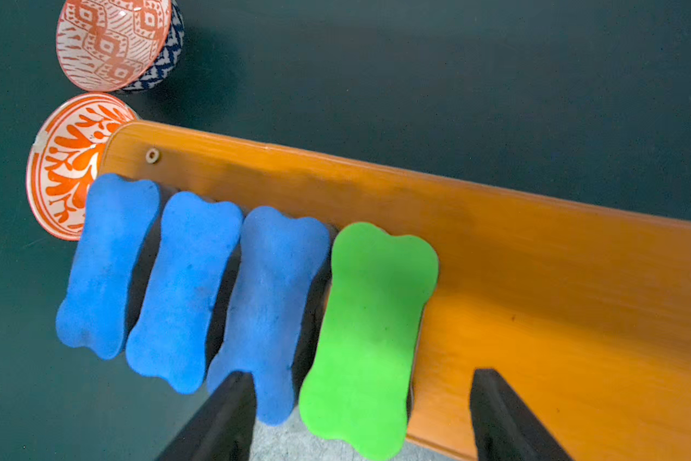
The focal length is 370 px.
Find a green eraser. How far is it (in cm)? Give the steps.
Position in the image: (368, 339)
Opposite edges: (320, 330), (415, 352)
Span in pixels = √((415 − 320)² + (352 − 330)²) = 98 px
Actual span ≈ 3.5 cm
Depth = focal length × actual span ÷ span in pixels = 370 × 3.5 ÷ 98 = 13.2 cm
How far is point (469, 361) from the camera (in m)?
0.142
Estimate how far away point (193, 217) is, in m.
0.155
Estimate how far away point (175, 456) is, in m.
0.067
